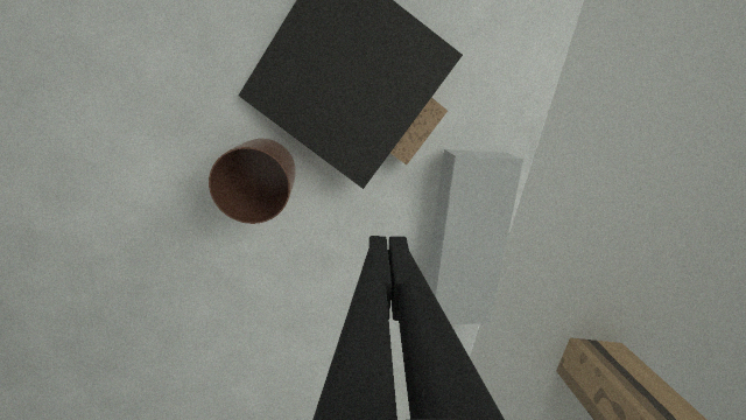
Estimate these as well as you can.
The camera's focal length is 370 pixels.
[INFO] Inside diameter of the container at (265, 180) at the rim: 6 cm
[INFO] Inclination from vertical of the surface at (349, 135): 77°
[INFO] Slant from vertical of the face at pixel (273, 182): 90°
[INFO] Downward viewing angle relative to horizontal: 70°
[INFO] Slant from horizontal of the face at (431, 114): 0°
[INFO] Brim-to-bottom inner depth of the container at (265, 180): 6 cm
